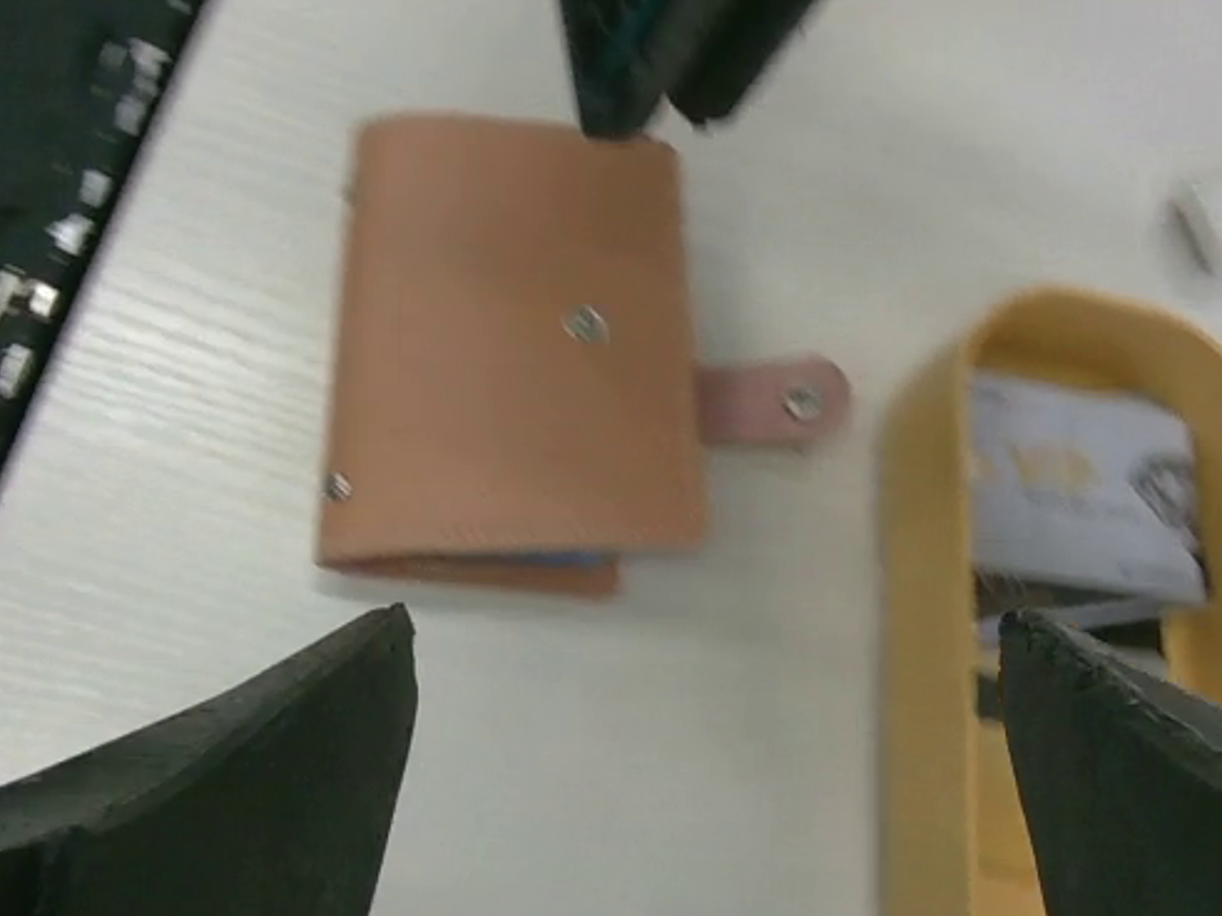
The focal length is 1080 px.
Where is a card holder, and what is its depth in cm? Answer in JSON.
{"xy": [531, 409], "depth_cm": 23.7}
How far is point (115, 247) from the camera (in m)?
0.238
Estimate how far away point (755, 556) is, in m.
0.273
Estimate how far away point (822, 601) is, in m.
0.277
